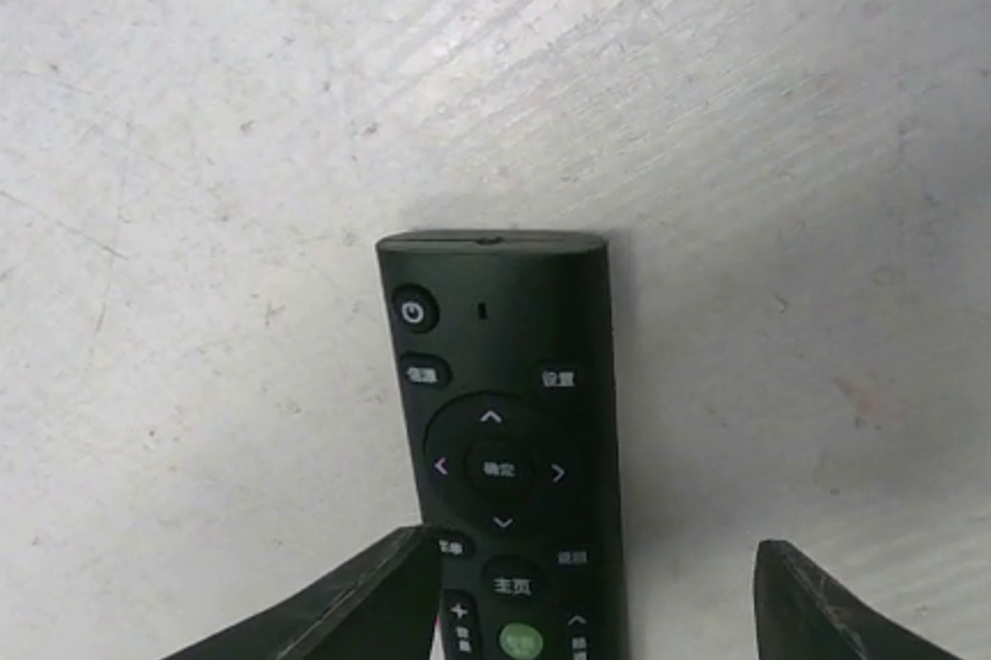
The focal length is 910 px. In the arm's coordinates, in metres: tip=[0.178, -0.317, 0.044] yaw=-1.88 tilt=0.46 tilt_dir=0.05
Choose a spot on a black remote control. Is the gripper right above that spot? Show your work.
Black remote control: at (502, 313)
Where the gripper would land: (618, 493)
Gap right in the image ≈ -0.018 m
Gap up in the image ≈ 0.035 m
Image right, in the arm's axes = (cos(yaw), sin(yaw)) = (cos(-1.88), sin(-1.88)) = (-0.304, -0.953)
Image up, in the arm's axes = (-sin(yaw), cos(yaw)) = (0.953, -0.304)
Move = gap right · image right + gap up · image up = -0.018 · (-0.304, -0.953) + 0.035 · (0.953, -0.304) = (0.039, 0.007) m
New position = tip + move = (0.178, -0.317) + (0.039, 0.007) = (0.217, -0.310) m
Distance to move = √(0.039² + 0.007²) = 0.040 m
Lined up (within 0.02 m)? 0.040 ≥ 0.02, so no
